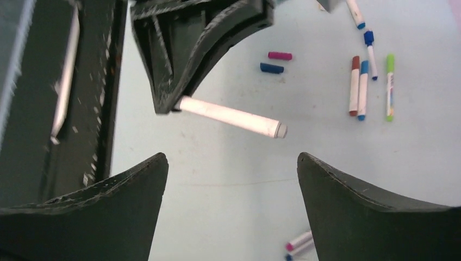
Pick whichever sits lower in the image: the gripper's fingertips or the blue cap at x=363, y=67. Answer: The gripper's fingertips
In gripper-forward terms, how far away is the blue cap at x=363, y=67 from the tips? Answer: About 0.289 m
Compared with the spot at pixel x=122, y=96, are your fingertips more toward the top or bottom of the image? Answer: Bottom
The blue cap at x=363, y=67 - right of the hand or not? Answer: Yes
